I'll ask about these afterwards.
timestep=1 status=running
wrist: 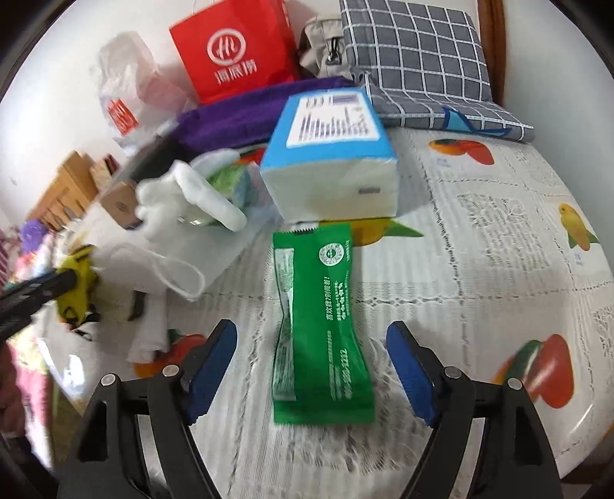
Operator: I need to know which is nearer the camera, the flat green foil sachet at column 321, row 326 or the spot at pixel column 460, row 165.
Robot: the flat green foil sachet at column 321, row 326
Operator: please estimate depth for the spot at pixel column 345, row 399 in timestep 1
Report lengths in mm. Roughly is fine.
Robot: roughly 105 mm
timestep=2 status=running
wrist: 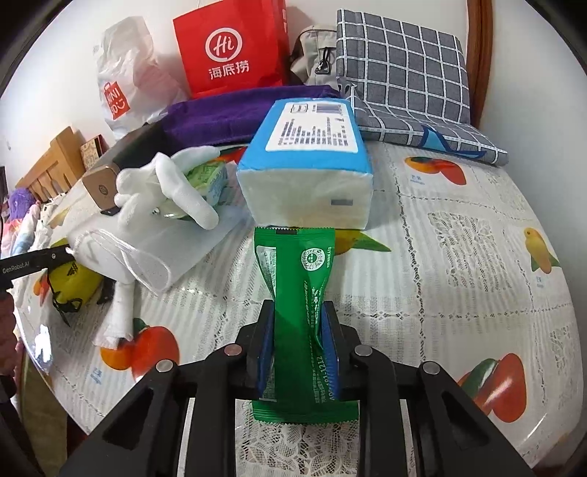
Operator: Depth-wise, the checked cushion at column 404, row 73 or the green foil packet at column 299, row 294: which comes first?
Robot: the green foil packet
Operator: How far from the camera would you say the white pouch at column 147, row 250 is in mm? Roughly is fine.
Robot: roughly 115 mm
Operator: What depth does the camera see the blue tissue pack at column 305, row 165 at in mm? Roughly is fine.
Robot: roughly 132 mm
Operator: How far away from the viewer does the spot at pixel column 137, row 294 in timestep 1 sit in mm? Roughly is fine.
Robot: roughly 174 mm
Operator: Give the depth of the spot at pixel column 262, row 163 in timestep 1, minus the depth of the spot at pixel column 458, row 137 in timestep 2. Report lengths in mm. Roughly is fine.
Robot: -80 mm
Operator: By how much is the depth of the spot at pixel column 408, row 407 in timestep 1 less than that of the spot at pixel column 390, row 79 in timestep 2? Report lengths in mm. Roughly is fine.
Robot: 189 mm
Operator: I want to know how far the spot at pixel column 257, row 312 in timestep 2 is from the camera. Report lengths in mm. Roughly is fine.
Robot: roughly 134 mm
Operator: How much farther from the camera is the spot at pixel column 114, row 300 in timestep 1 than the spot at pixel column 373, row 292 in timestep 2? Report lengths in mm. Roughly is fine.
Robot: 41 mm
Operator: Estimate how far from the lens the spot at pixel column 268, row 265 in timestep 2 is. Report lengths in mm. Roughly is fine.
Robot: roughly 131 mm
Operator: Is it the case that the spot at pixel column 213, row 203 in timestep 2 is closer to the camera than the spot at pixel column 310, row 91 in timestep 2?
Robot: yes
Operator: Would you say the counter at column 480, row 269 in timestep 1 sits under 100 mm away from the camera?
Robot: no
